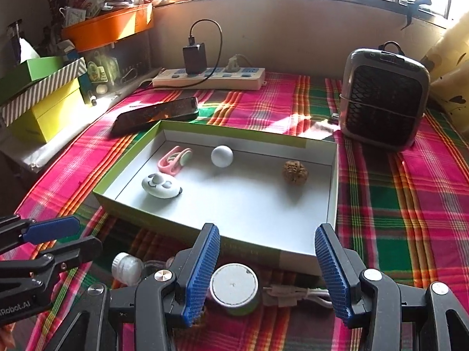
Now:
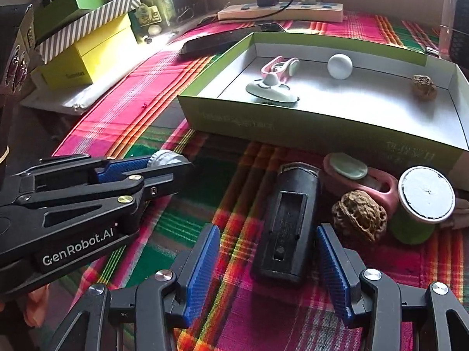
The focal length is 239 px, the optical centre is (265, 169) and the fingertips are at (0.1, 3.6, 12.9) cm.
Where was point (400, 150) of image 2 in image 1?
[229, 247]
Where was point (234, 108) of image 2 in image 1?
[125, 208]
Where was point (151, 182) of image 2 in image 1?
[61, 259]
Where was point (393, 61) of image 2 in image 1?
[274, 145]
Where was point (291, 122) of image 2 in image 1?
[159, 223]
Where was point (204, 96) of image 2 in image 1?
[108, 194]
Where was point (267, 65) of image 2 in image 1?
[165, 156]
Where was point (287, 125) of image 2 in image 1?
[157, 223]
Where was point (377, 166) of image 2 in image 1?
[221, 254]
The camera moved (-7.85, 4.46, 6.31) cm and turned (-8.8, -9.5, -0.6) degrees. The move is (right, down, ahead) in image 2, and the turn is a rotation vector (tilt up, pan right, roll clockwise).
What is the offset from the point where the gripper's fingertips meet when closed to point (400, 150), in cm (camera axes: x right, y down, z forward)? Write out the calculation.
Same point in image 1: (229, 247)
Lens distortion: too large to triangulate
Depth ≈ 12.8 cm
Right of the camera ≈ 8.2 cm
Down from the camera ≈ -1.1 cm
Offset = (right, down, depth) - fingertips = (8.2, -1.1, 12.8) - (0.1, 3.6, 12.9) = (8.1, -4.7, -0.1) cm
If I closed now, would that point be between the fingertips? no
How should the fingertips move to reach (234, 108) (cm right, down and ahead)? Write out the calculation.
Same point in image 1: (125, 208)
Lens distortion: too large to triangulate
Depth ≈ 15.7 cm
Right of the camera = (x - centre x) × depth / focal length = (234 - 265) × 15.7 / 239 = -2.0 cm
Down from the camera = (y - centre y) × depth / focal length = (108 - 169) × 15.7 / 239 = -4.0 cm
Offset = (right, down, depth) - fingertips = (-2.0, -4.0, 15.7) - (0.1, 3.6, 12.9) = (-2.1, -7.6, 2.8) cm
If I closed now, would that point be between the fingertips? no
